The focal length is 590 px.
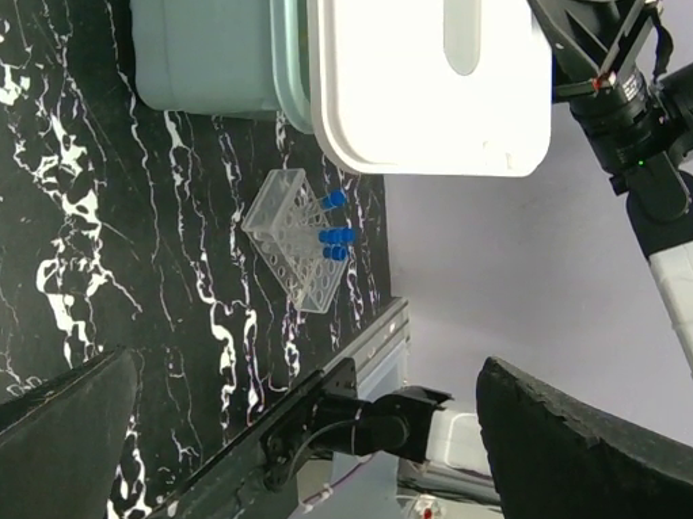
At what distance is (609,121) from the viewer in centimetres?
49.7

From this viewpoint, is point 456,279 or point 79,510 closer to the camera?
point 79,510

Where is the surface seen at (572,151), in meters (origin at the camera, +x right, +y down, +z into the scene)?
(0.272, -0.130, 0.728)

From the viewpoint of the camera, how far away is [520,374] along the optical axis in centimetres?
12.3

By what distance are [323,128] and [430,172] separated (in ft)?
0.28

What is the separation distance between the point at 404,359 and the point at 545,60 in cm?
55.4

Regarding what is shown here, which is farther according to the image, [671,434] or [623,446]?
[671,434]

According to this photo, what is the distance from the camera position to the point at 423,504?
3.474ft

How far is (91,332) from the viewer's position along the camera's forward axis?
0.38 metres

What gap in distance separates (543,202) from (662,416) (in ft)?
1.05

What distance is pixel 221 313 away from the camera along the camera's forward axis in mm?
507

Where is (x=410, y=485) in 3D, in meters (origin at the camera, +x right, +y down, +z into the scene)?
(0.103, 0.369, 0.946)

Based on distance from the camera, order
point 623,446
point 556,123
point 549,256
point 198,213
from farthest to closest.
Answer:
point 549,256, point 556,123, point 198,213, point 623,446

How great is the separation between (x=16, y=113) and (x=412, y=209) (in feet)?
1.89

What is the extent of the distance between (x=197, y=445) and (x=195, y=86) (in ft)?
0.96

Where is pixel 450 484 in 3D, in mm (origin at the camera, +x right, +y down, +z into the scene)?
(150, 325, 840)

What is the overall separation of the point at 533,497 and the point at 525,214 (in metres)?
0.70

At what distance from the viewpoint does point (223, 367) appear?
51.3cm

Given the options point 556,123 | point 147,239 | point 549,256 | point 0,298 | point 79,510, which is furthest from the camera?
point 549,256

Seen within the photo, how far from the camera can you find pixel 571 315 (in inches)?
30.99

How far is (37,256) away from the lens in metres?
0.34

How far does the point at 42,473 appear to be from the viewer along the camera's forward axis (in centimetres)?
9.3

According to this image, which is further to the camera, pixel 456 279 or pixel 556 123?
pixel 456 279
